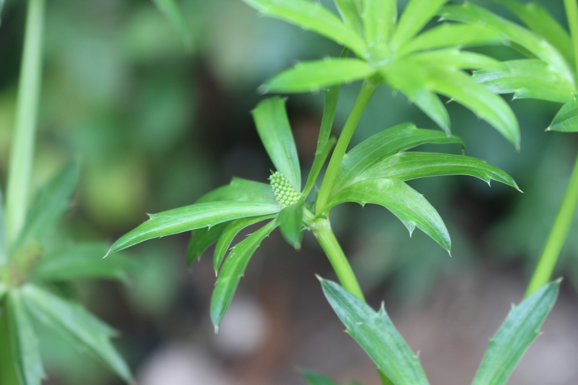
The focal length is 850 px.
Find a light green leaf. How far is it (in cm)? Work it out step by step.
Position in the image: (191, 220)
Edge pixels: (109, 250), (275, 202)
Size in the image = √((275 − 109)² + (250 − 202)²) = 173 px
Actual size ≈ 3.2 cm
Depth = focal length × actual size ÷ size in the image = 850 × 3.2 ÷ 173 = 15.7 cm
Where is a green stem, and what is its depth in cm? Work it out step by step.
Position in the image: (344, 144)
Edge pixels: (315, 211), (369, 79)
Size in the image = √((369 − 315)² + (211 − 79)²) = 143 px
Actual size ≈ 2.5 cm
Depth = focal length × actual size ÷ size in the image = 850 × 2.5 ÷ 143 = 14.9 cm
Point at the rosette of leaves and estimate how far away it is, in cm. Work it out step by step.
Position in the image: (291, 205)
Edge pixels: (109, 251), (502, 171)
Size in the image = √((502 − 109)² + (251 − 171)²) = 401 px
Actual size ≈ 7.6 cm
Depth = focal length × actual size ÷ size in the image = 850 × 7.6 ÷ 401 = 16.1 cm
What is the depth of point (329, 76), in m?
0.128
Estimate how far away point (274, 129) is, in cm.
17.3
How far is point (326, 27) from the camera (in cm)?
13.6
